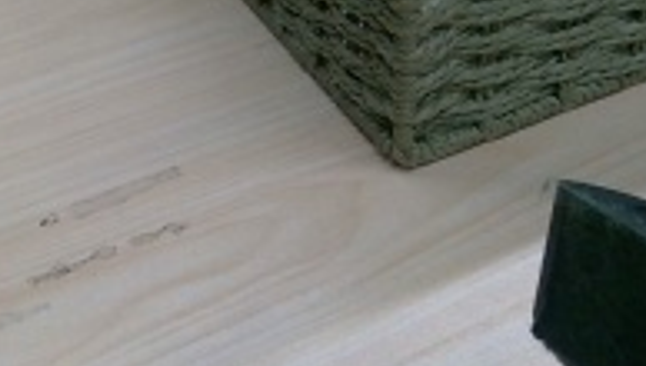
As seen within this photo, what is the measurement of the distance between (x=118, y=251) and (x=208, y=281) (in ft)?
0.110

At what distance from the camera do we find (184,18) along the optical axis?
12.88 inches

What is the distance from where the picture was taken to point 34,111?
0.929ft

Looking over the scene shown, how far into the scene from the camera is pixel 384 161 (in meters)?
0.250

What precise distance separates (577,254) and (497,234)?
0.129m

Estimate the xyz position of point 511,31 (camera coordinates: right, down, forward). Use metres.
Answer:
(0.055, -0.046, 0.231)

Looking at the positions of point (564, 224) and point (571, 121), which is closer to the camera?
point (564, 224)

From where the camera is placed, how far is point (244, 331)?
20.3cm

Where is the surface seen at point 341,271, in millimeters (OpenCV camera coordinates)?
(5, 26, 218)

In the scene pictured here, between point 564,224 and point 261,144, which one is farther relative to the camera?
point 261,144

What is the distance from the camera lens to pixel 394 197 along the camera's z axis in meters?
0.238

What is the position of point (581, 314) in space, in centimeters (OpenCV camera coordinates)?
(3.2, 1.7, 9.8)

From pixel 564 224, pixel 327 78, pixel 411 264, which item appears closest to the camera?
pixel 564 224

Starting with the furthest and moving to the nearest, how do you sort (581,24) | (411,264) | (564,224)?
(581,24) → (411,264) → (564,224)

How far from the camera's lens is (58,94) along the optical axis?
291mm

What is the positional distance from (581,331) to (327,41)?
7.07 inches

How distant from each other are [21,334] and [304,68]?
0.150 meters

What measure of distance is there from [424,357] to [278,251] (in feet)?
0.179

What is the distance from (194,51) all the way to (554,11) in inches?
5.67

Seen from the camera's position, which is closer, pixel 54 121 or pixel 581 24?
pixel 581 24

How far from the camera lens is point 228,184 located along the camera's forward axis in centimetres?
24.6

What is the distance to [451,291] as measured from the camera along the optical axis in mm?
211

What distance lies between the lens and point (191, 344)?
0.658ft
